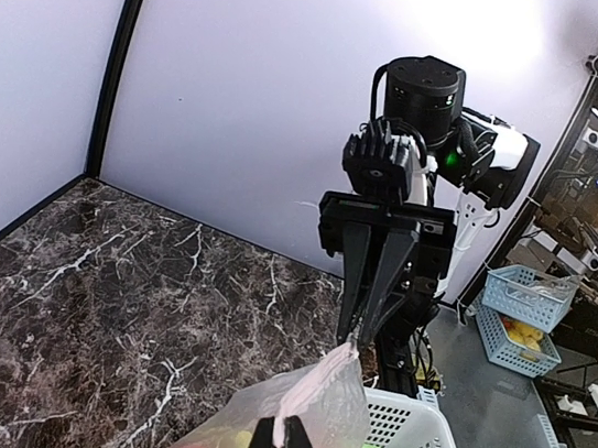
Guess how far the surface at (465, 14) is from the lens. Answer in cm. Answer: 64.5cm
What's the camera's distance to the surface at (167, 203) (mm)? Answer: 874mm
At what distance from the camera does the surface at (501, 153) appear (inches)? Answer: 17.0in
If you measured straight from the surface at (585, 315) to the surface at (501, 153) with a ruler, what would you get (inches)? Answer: 140.3in
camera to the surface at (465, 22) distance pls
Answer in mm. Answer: 652mm
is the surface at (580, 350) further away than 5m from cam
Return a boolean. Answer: False
